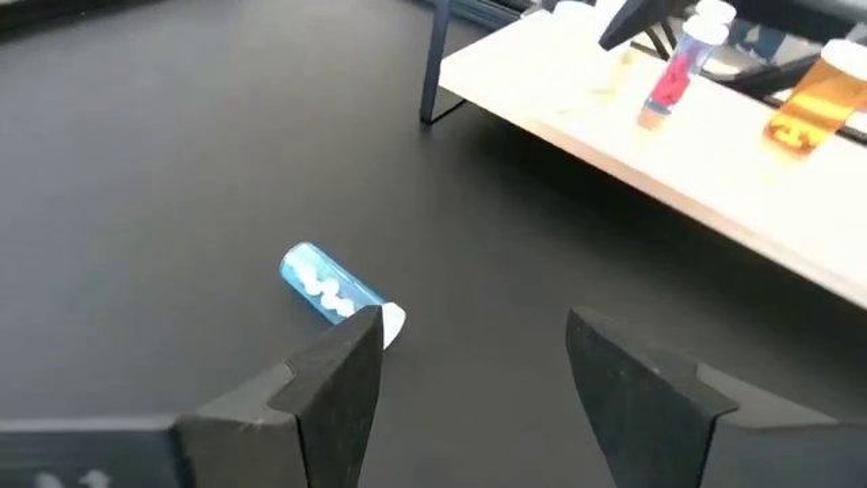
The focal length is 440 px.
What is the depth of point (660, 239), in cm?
30.3
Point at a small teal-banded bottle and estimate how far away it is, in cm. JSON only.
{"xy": [335, 292], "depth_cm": 20.3}
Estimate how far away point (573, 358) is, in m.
0.102
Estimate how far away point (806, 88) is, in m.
0.302
